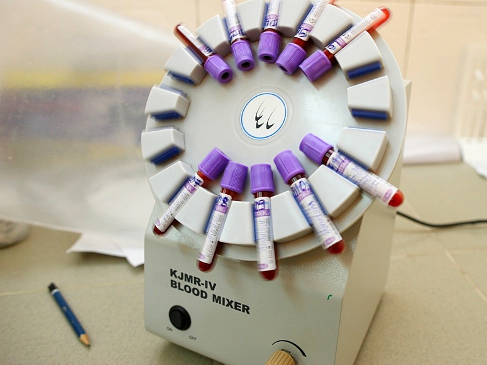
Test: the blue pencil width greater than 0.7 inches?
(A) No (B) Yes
A
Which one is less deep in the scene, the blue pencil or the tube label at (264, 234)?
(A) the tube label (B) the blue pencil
A
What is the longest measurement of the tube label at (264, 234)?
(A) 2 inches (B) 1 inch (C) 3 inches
A
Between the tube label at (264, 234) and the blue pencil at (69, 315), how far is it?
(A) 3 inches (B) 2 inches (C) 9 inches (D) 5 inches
C
